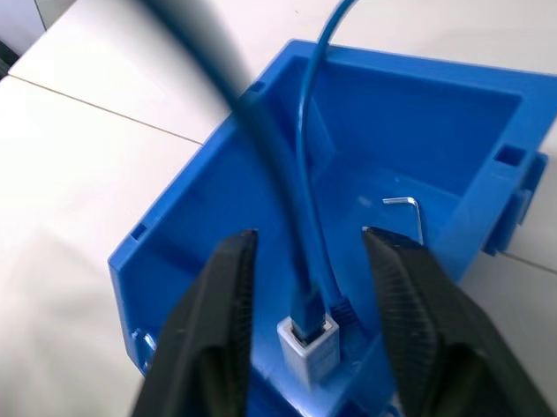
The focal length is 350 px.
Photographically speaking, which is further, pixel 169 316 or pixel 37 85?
pixel 37 85

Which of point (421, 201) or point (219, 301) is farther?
point (421, 201)

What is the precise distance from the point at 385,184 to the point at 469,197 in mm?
98

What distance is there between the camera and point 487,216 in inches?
4.22

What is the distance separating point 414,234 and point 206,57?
0.141 meters

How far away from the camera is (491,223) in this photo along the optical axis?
0.347ft

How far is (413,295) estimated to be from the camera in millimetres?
66

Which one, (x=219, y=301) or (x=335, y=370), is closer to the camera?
(x=219, y=301)

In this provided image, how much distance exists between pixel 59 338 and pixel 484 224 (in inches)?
11.57

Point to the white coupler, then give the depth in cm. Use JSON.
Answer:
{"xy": [308, 346], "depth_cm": 12.7}

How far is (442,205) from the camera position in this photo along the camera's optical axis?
0.629 feet

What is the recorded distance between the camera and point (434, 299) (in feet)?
0.211

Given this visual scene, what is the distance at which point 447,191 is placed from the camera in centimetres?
19.2

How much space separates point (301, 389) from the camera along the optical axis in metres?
0.170

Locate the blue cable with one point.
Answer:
[312, 215]

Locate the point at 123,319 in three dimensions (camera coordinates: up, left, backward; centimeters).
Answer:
(-5.4, 7.6, -16.8)

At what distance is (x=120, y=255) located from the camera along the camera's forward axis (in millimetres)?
164

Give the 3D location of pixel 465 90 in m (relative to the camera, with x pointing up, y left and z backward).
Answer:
(0.045, -0.071, -0.131)
